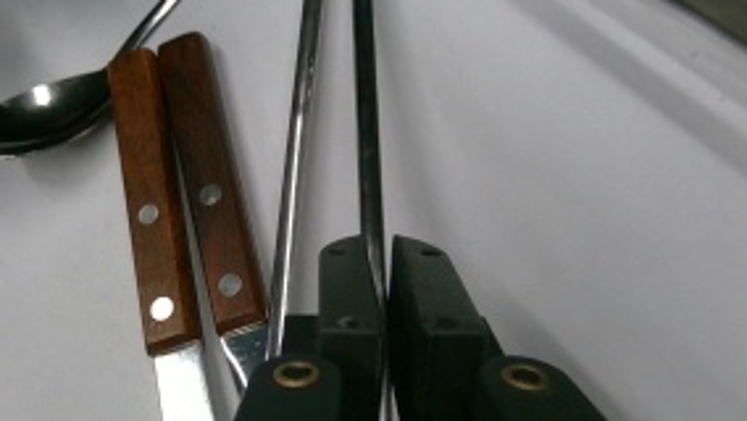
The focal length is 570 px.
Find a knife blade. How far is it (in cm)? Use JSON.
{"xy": [156, 209], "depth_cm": 15.3}
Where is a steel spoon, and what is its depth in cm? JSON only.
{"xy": [51, 114], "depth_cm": 17.2}
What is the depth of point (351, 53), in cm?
17.6
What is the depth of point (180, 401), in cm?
13.9
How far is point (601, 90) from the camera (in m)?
0.154
